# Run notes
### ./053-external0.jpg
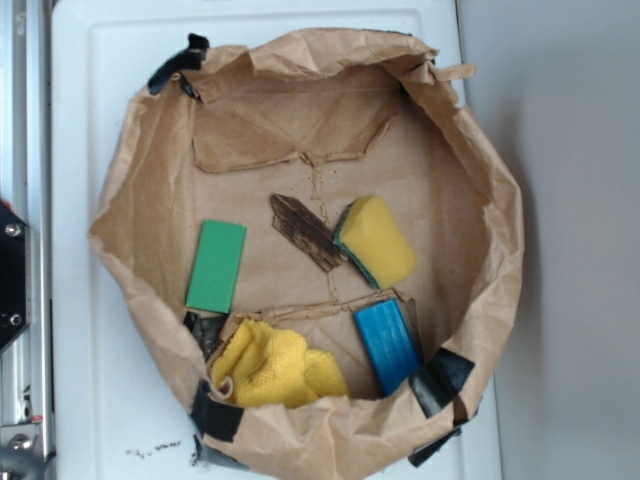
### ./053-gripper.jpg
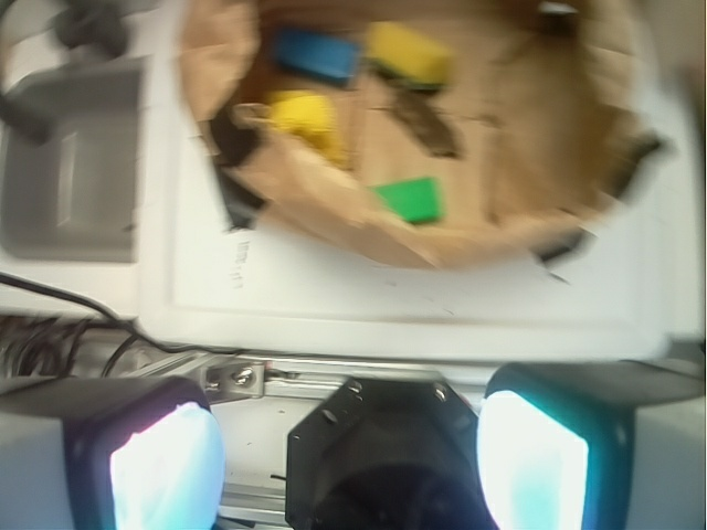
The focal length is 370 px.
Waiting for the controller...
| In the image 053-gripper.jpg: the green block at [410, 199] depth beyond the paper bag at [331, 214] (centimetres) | 10.8 |
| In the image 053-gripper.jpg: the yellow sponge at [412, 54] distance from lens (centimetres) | 24.2 |
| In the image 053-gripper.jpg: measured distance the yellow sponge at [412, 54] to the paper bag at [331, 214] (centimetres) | 16.2 |
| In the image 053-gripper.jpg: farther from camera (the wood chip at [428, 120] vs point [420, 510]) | wood chip at [428, 120] |
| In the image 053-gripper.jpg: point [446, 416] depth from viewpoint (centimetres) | 24.7 |
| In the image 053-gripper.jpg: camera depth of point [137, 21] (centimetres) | 30.8 |
